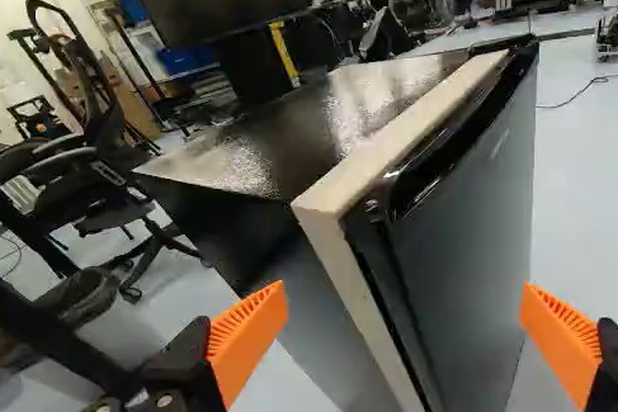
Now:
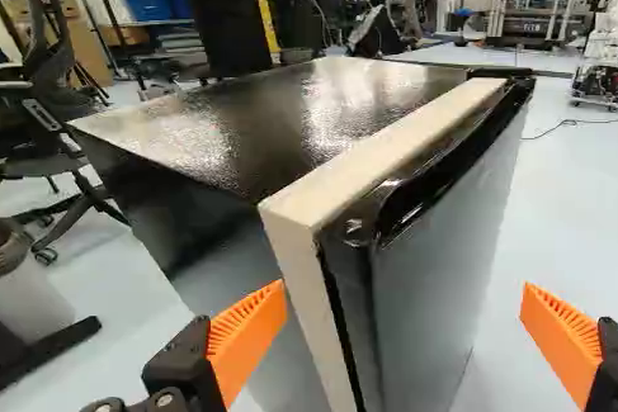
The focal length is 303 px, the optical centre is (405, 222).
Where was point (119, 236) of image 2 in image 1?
[192, 267]
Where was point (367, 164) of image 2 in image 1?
[379, 152]
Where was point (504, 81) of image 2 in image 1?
[505, 52]
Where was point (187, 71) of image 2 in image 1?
[221, 111]
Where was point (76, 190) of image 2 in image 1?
[148, 234]
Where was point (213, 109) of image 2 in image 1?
[246, 136]
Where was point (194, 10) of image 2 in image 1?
[217, 54]
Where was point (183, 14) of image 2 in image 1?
[208, 60]
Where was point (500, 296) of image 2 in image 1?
[549, 271]
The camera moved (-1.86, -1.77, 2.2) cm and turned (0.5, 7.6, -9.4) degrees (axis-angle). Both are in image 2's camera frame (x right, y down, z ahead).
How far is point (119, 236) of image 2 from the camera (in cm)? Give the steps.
Match in image 1: (192, 267)
Lens distortion: small
Without the rotation = (192, 267) rotated by (-0.5, -7.6, 9.4) degrees = (120, 232)
Shift in y = 232 - 236 = -4 px, too small to triangulate
Depth by eye ≈ 136.5 cm
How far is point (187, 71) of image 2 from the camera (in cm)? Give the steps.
Match in image 1: (221, 111)
Lens distortion: small
Without the rotation = (221, 111) rotated by (-0.5, -7.6, 9.4) degrees = (185, 69)
Shift in x = 185 - 187 = -2 px, too small to triangulate
Depth by eye ≈ 368.0 cm
